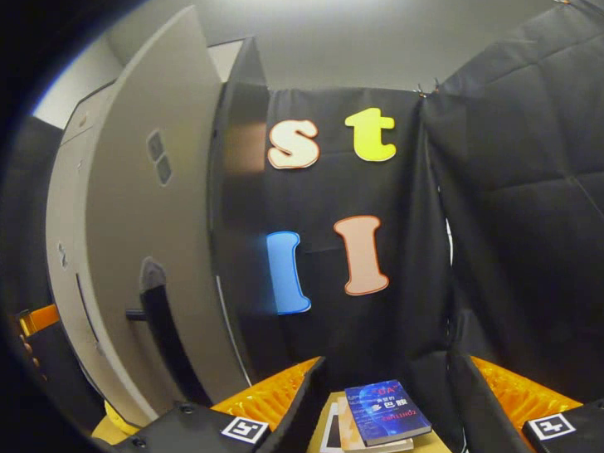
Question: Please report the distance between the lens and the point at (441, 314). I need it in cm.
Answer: 82.0 centimeters

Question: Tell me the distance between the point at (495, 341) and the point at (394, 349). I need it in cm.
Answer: 41.5 centimeters

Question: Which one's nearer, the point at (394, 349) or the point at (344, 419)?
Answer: The point at (344, 419)

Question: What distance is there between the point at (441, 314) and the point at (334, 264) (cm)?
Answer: 44.9 centimeters

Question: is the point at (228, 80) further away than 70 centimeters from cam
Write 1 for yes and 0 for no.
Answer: 0

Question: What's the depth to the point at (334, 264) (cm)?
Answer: 91.9 centimeters

